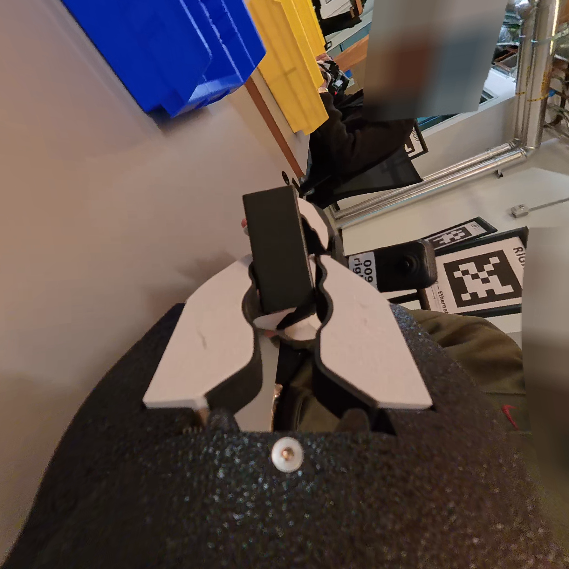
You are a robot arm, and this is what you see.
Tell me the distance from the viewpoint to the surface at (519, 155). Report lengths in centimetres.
301.6
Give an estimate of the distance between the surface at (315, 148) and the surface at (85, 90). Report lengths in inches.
37.5
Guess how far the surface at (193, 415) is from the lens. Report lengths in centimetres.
6.3
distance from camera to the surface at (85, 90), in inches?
8.8
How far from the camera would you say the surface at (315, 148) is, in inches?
40.9
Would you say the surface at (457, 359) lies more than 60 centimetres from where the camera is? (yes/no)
No
